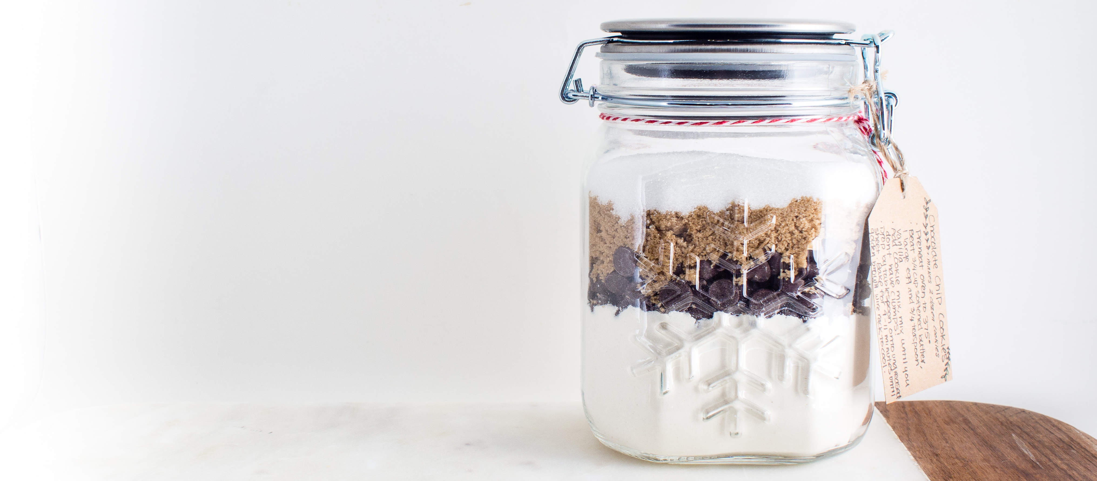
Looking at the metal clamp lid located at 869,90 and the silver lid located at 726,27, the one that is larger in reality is the metal clamp lid.
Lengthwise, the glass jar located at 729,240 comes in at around 17 cm.
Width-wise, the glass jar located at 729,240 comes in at 10 cm.
